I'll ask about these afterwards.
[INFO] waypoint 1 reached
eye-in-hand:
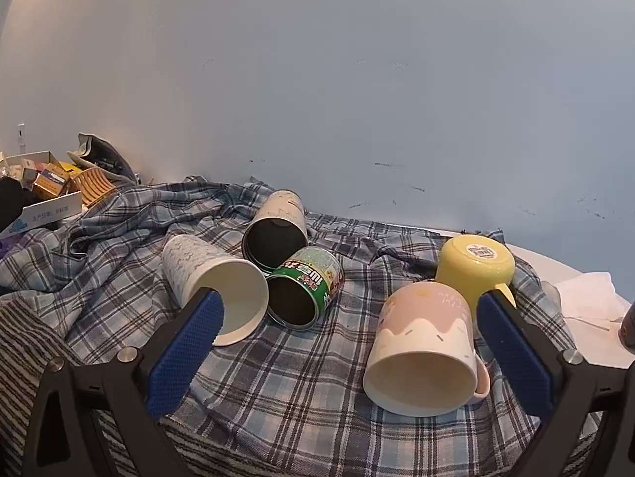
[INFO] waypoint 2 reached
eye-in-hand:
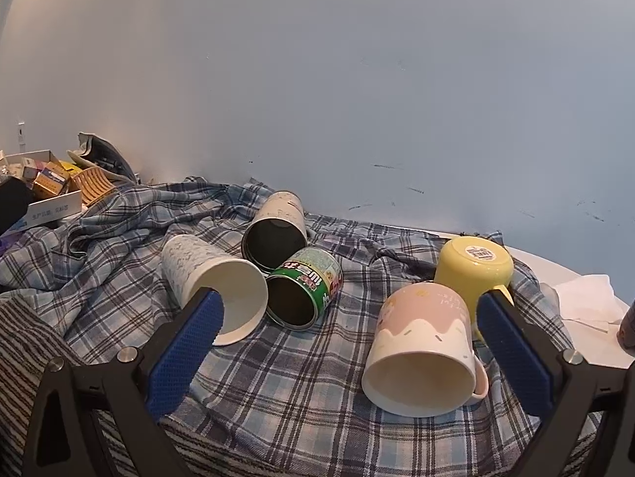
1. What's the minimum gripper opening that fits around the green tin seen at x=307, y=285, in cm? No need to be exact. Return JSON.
{"result_cm": 6}
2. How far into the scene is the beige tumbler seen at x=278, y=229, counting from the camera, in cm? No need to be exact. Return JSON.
{"result_cm": 38}
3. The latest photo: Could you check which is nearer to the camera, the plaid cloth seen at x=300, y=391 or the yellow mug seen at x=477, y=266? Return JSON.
{"result": "plaid cloth"}
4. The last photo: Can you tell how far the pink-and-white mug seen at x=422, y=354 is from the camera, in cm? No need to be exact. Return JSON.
{"result_cm": 17}
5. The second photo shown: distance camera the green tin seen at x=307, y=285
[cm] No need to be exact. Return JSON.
{"result_cm": 27}
